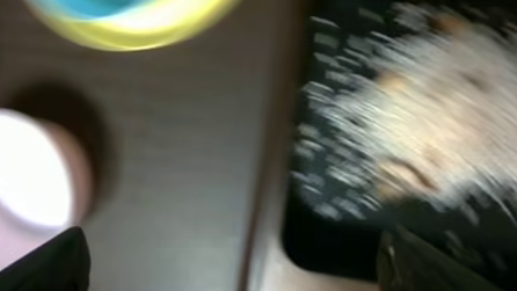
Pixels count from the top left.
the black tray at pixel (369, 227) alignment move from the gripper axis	Right by 0.10 m; down by 0.11 m
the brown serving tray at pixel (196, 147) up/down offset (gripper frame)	Down by 0.06 m
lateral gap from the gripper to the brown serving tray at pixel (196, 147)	Left by 0.02 m
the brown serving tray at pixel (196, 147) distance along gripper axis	0.18 m
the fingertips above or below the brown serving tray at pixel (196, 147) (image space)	Below
